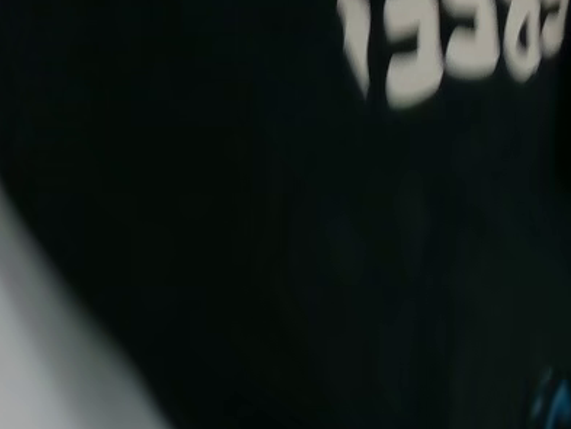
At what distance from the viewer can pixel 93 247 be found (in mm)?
199

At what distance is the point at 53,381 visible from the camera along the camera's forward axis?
0.194m

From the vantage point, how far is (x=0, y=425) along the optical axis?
0.604 feet

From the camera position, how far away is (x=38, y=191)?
19.4cm

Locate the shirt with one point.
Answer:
[288,247]
